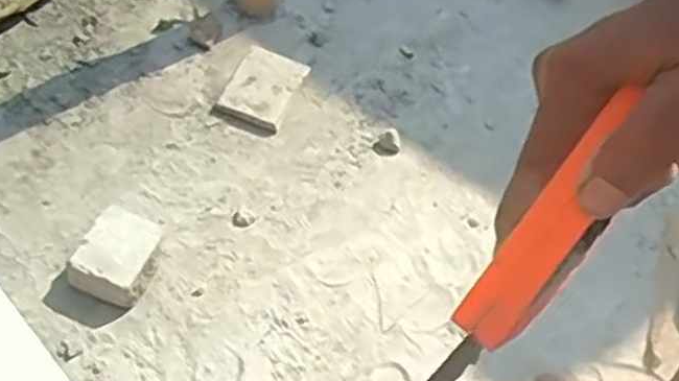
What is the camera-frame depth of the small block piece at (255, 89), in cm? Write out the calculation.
Edge pixels: (279, 54), (244, 122)
Real size parallel to the image plane: about 11.5 cm
Size in pixels = sqrt((279 - 244)^2 + (122 - 54)^2) = 76 px
Focal length: about 830 px
Depth = focal length * real size / size in pixels = 830 * 11.5 / 76 = 125.6 cm
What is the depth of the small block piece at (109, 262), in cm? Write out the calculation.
Edge pixels: (135, 213), (96, 298)
Real size parallel to the image plane: about 11.6 cm
Size in pixels = sqrt((135 - 96)^2 + (298 - 213)^2) = 94 px
Depth = focal length * real size / size in pixels = 830 * 11.6 / 94 = 102.4 cm
